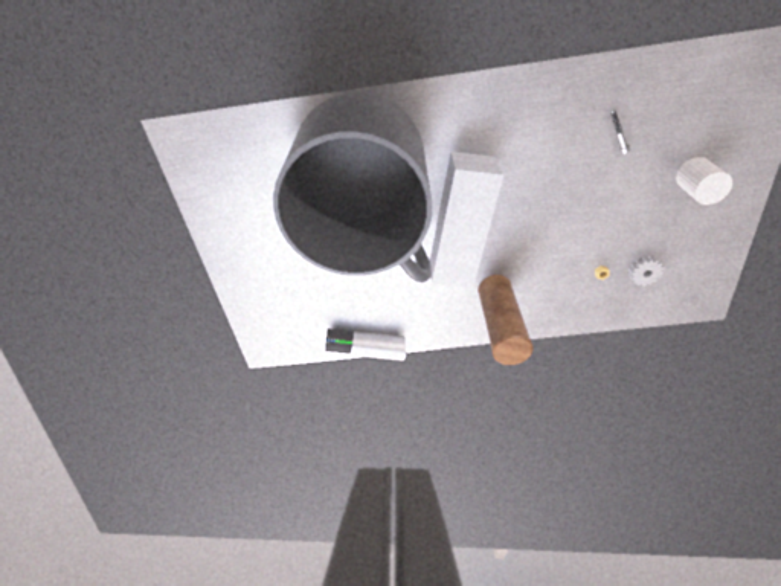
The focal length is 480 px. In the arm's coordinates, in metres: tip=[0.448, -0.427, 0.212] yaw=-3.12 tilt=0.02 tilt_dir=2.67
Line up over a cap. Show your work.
Cap: pixel (703, 180)
Spot straight below the gripper: (390, 117)
Error right in the image ~ 0.204 m
Error up in the image ~ -0.033 m
Image right, in the arm's axes = (cos(yaw), sin(yaw)) = (cos(-3.12), sin(-3.12)) = (-1.000, -0.022)
Image up, in the arm's axes = (-sin(yaw), cos(yaw)) = (0.022, -1.000)
Move = error right * image right + error up * image up = 0.204 * (-1.000, -0.022) + (-0.033) * (0.022, -1.000) = (-0.205, 0.029) m
Target = tip + move = (0.448, -0.427) + (-0.205, 0.029) = (0.243, -0.398) m
Distance to move = sqrt((-0.205)**2 + 0.029**2) = 0.207 m
Lined up before the move (within 0.02 m)? 0.207 >= 0.02, so no
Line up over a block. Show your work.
Block: pixel (464, 218)
Spot straight below the gripper: (390, 117)
Error right in the image ~ 0.050 m
Error up in the image ~ -0.059 m
Image right, in the arm's axes = (cos(yaw), sin(yaw)) = (cos(-3.12), sin(-3.12)) = (-1.000, -0.022)
Image up, in the arm's axes = (-sin(yaw), cos(yaw)) = (0.022, -1.000)
Move = error right * image right + error up * image up = 0.050 * (-1.000, -0.022) + (-0.059) * (0.022, -1.000) = (-0.051, 0.058) m
Target = tip + move = (0.448, -0.427) + (-0.051, 0.058) = (0.397, -0.369) m
Distance to move = sqrt((-0.051)**2 + 0.058**2) = 0.077 m
Lined up before the move (within 0.02 m)? 0.077 >= 0.02, so no
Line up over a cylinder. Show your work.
Cylinder: pixel (504, 321)
Spot straight below the gripper: (390, 117)
Error right in the image ~ 0.081 m
Error up in the image ~ -0.127 m
Image right, in the arm's axes = (cos(yaw), sin(yaw)) = (cos(-3.12), sin(-3.12)) = (-1.000, -0.022)
Image up, in the arm's axes = (-sin(yaw), cos(yaw)) = (0.022, -1.000)
Move = error right * image right + error up * image up = 0.081 * (-1.000, -0.022) + (-0.127) * (0.022, -1.000) = (-0.084, 0.125) m
Target = tip + move = (0.448, -0.427) + (-0.084, 0.125) = (0.364, -0.302) m
Distance to move = sqrt((-0.084)**2 + 0.125**2) = 0.151 m
Lined up before the move (within 0.02 m)? 0.151 >= 0.02, so no
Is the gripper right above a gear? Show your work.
Gear: pixel (650, 267)
Spot straight below the gripper: (390, 117)
Error right in the image ~ 0.205 m
Error up in the image ~ -0.114 m
Image right, in the arm's axes = (cos(yaw), sin(yaw)) = (cos(-3.12), sin(-3.12)) = (-1.000, -0.022)
Image up, in the arm's axes = (-sin(yaw), cos(yaw)) = (0.022, -1.000)
Move = error right * image right + error up * image up = 0.205 * (-1.000, -0.022) + (-0.114) * (0.022, -1.000) = (-0.208, 0.109) m
Target = tip + move = (0.448, -0.427) + (-0.208, 0.109) = (0.240, -0.318) m
Distance to move = sqrt((-0.208)**2 + 0.109**2) = 0.235 m
Lined up (within 0.02 m)? 0.235 >= 0.02, so no
